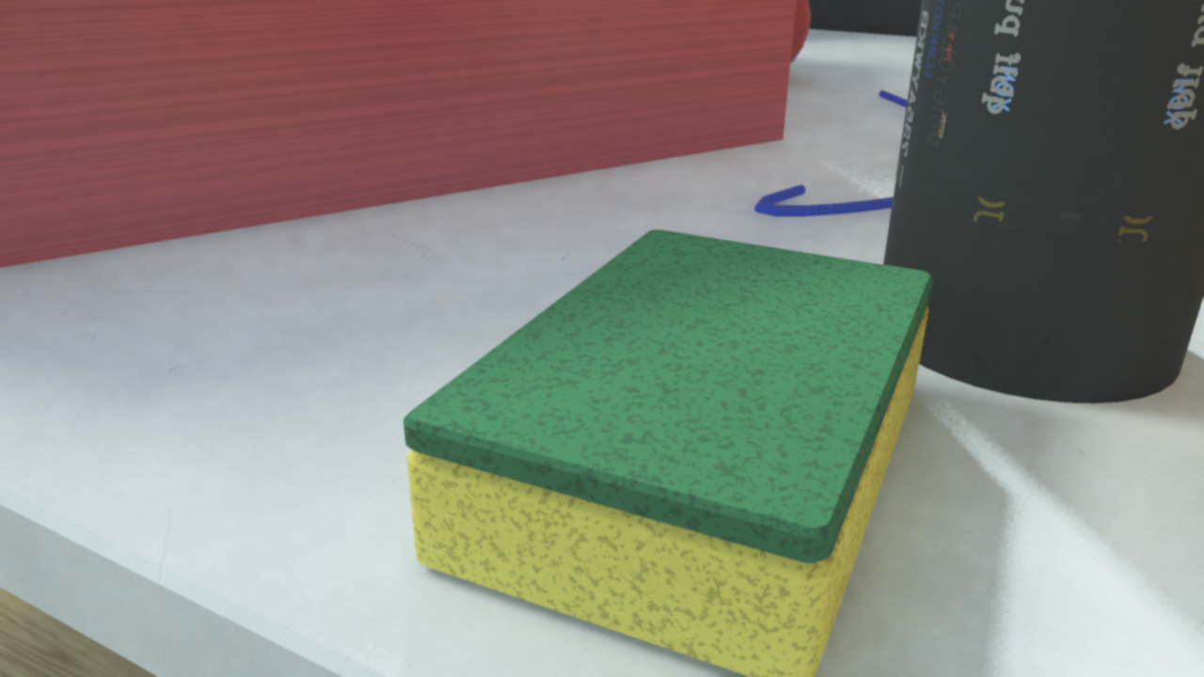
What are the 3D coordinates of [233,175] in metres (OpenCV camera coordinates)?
(-0.124, -0.055, 0.314)

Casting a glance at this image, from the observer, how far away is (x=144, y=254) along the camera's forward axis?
0.300 m

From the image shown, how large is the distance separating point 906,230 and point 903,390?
6.0 centimetres

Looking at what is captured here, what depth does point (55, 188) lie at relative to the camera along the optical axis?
0.286 m

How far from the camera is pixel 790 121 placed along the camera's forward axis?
1.606ft

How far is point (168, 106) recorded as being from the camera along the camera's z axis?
295 mm

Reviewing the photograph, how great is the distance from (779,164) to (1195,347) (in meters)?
0.200

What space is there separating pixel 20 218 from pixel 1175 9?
308mm

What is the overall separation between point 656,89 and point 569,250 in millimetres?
123

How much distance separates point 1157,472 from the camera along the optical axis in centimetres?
19.1

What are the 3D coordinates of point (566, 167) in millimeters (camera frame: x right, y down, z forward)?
(-15, -71, 386)

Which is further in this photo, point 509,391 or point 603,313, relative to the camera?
point 603,313

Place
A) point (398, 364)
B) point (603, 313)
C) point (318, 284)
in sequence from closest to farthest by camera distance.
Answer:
point (603, 313)
point (398, 364)
point (318, 284)

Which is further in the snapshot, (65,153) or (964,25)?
(65,153)

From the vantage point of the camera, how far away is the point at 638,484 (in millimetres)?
133

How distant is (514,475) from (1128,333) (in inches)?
5.92

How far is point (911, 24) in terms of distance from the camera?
798mm

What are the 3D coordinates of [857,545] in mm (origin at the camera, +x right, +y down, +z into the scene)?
(44, 36, 160)

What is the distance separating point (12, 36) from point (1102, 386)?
1.002ft

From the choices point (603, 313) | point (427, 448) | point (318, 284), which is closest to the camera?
point (427, 448)

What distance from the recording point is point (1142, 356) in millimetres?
214

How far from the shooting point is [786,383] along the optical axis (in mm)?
160

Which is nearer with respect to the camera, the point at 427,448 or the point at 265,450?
the point at 427,448
